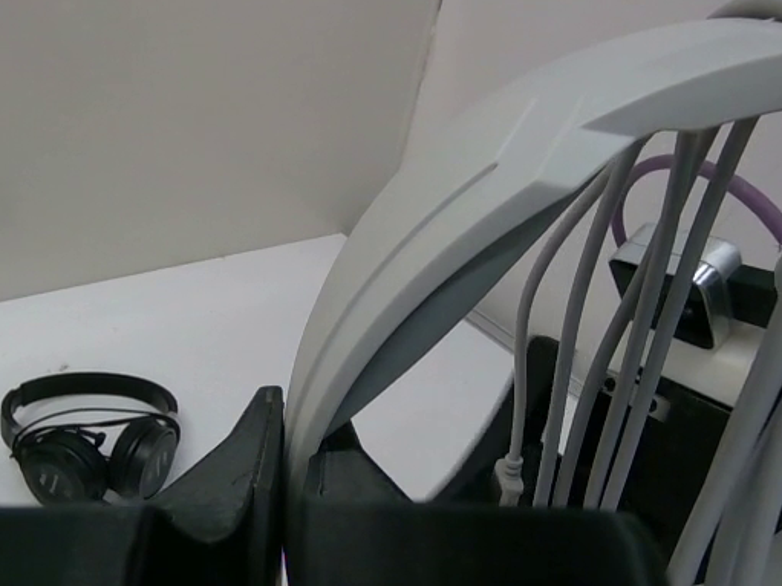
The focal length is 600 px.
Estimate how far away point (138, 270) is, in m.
0.801
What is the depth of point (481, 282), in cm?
9.7
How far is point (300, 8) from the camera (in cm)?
72.0
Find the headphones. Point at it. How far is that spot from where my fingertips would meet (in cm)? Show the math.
Where the fingertips would meet: pixel (302, 408), depth ≈ 14.9 cm
Headphones: pixel (63, 465), depth ≈ 47.0 cm
Ahead = object depth - fingertip depth = 47.0 - 14.9 = 32.1 cm
Right of the fingertips ≈ -20.1 cm
Down from the fingertips ≈ 8.2 cm
Straight-line distance = √(ahead² + right² + down²) = √(32.1² + (-20.1)² + 8.2²) = 38.8 cm
